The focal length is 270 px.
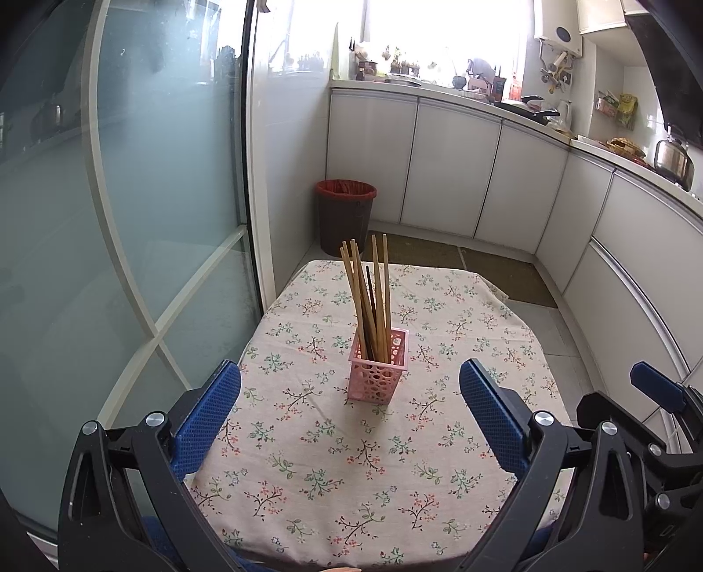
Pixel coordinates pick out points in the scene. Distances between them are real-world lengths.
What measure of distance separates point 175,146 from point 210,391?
281 millimetres

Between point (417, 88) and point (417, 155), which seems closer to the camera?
point (417, 88)

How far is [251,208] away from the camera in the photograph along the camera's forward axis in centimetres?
42.3

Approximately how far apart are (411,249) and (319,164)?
0.601 m

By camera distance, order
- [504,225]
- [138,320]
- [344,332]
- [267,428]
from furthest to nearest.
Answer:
1. [504,225]
2. [344,332]
3. [267,428]
4. [138,320]

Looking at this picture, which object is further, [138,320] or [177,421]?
[138,320]

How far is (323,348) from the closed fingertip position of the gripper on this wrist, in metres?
0.360

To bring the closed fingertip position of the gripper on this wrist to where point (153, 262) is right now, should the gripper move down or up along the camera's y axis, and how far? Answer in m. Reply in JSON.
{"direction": "up", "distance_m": 0.062}

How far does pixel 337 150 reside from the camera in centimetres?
118.0

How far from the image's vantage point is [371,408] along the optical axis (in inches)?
15.29

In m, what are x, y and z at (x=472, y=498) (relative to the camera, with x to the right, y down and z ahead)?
(0.170, 0.295, 0.266)

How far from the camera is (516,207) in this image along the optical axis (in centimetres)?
114.8

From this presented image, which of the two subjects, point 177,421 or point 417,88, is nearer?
point 177,421

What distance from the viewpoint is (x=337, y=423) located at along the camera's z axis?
36.4 cm

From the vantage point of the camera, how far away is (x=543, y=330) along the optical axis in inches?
36.14

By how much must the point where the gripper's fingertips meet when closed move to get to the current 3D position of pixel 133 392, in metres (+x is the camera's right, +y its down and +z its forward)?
(-0.213, 0.067, 0.055)

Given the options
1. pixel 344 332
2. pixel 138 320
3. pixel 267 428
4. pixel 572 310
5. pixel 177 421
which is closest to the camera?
pixel 177 421

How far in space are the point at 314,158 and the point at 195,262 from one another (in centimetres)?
88.9

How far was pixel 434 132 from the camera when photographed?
1.038 m

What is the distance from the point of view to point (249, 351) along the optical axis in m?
0.452

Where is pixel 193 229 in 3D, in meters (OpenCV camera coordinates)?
(-0.203, -0.076, 0.301)

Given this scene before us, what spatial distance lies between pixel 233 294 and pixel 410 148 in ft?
3.431

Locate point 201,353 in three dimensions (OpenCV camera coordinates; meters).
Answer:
(-0.219, 0.094, 0.344)

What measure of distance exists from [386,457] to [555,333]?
0.999 m

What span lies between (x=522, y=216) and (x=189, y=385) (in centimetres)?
149.1

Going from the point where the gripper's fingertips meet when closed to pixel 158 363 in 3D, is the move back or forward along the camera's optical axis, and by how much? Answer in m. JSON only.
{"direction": "forward", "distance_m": 0.104}

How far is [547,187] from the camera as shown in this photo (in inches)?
40.75
